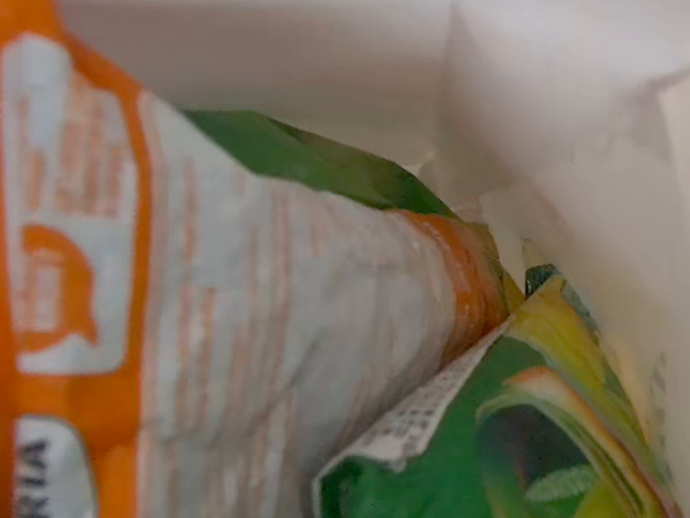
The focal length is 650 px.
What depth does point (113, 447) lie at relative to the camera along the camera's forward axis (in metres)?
0.07

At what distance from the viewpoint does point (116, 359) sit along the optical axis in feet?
0.24

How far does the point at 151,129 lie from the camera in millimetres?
78

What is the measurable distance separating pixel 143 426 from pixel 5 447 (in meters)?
0.01

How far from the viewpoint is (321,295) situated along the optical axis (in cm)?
9.0

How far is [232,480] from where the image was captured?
7.9 cm

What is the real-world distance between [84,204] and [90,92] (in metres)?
0.01

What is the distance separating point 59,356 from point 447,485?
45 mm

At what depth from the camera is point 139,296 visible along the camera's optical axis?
0.07 metres

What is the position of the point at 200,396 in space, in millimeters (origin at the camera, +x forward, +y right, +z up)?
(77, -14, -14)

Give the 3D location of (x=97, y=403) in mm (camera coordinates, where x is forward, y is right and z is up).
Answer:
(71, -21, -13)

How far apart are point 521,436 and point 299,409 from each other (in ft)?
0.11

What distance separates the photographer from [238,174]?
84 millimetres

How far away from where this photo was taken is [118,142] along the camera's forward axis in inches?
2.99

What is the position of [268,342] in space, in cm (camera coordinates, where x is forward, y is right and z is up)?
(8.3, -0.8, -0.9)

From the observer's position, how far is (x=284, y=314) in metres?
0.09

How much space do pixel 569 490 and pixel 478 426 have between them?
0.02m
